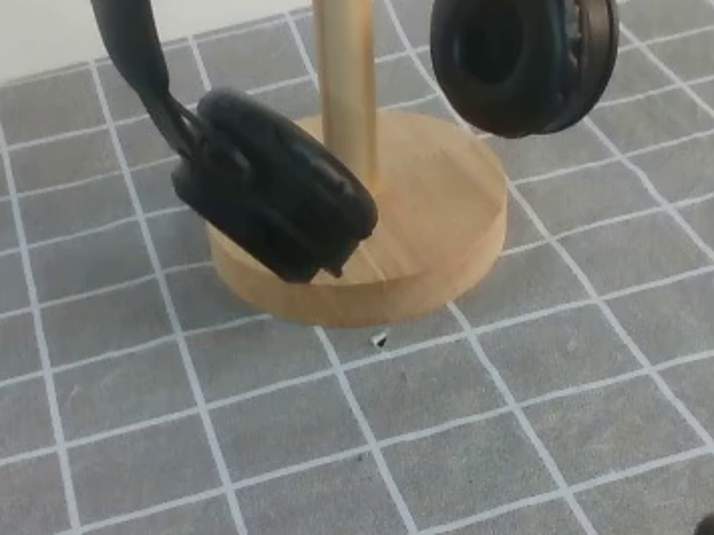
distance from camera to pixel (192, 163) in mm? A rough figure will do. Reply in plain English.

Estimated at 373mm.

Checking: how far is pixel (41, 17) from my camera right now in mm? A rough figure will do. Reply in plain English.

It's about 582mm away.

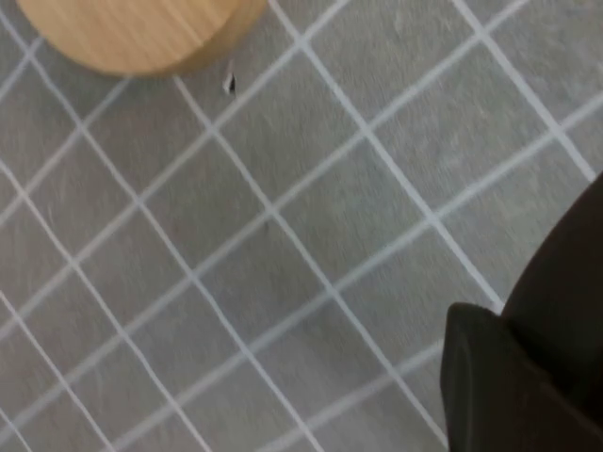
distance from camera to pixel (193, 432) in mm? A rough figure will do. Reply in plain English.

Estimated at 255mm.

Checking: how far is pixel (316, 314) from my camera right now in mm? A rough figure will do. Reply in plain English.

It's about 225mm away.

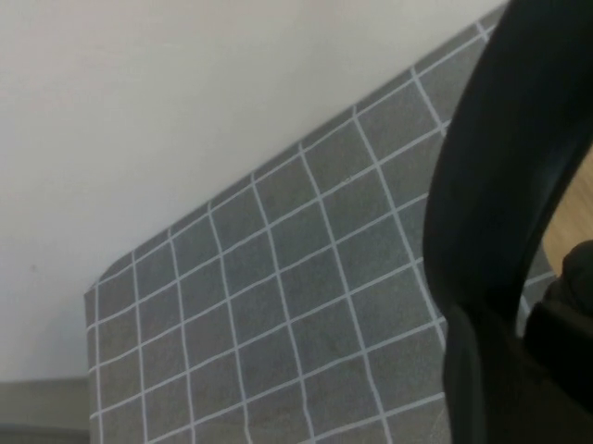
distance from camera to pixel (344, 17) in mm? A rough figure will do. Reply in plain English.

Estimated at 353mm.

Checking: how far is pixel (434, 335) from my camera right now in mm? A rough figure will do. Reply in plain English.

It's about 321mm away.

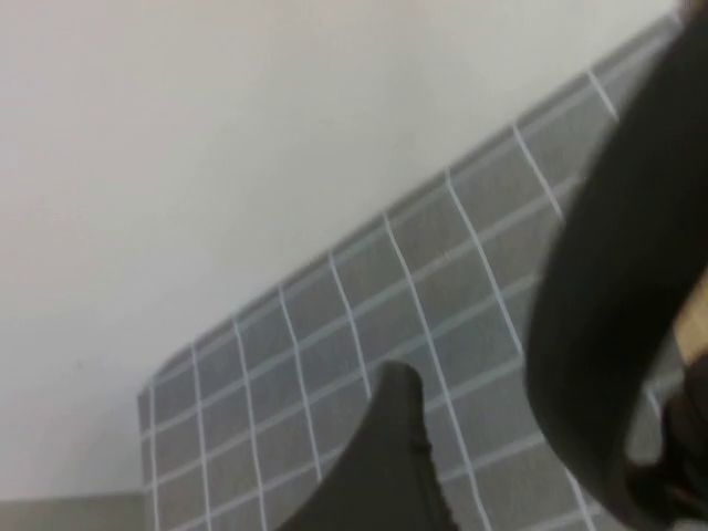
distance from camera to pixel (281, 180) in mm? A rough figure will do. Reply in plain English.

Estimated at 411mm.

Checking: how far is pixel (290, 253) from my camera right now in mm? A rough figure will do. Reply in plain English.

It's about 466mm away.

